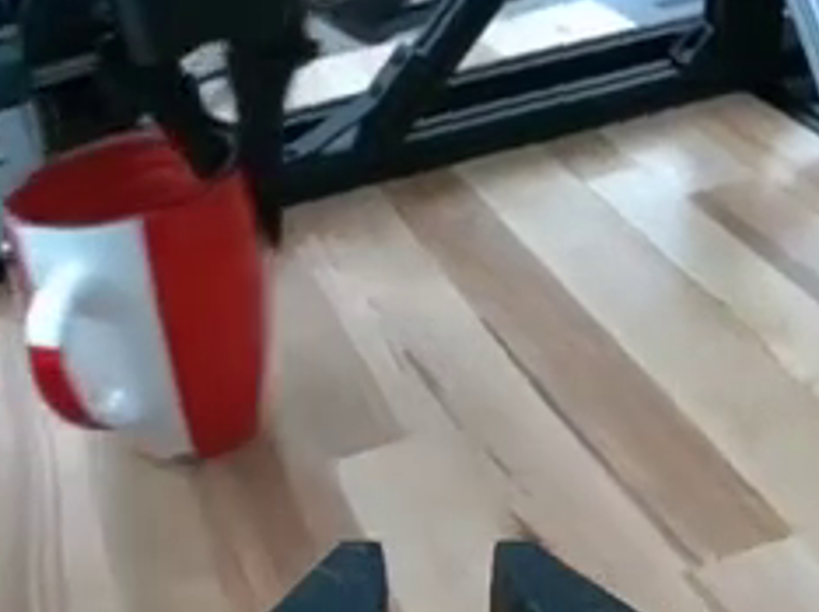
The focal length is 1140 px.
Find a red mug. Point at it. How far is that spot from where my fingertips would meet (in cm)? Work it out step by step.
Where the fingertips would meet: at (452, 596), depth ≈ 11.0 cm
Red mug: at (141, 278), depth ≈ 38.4 cm
Forward = object depth − fingertip depth = 38.4 − 11.0 = 27.4 cm
Right of the fingertips ≈ -8.0 cm
Down from the fingertips ≈ -6.0 cm
Distance = √(forward² + right² + down²) = √(27.4² + (-8.0)² + (-6.0)²) = 29.2 cm
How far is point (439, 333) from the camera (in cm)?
48.8
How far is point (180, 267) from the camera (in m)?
0.387
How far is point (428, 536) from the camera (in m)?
0.395
